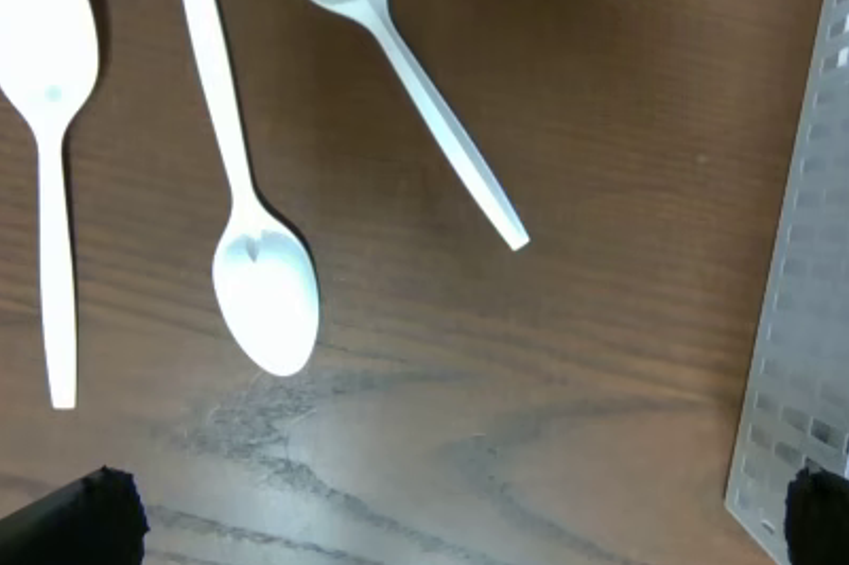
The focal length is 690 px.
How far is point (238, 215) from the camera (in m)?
0.26
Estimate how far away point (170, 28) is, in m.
0.25
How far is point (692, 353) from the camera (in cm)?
28.5
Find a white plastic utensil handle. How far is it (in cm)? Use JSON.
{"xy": [54, 211], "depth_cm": 25.2}
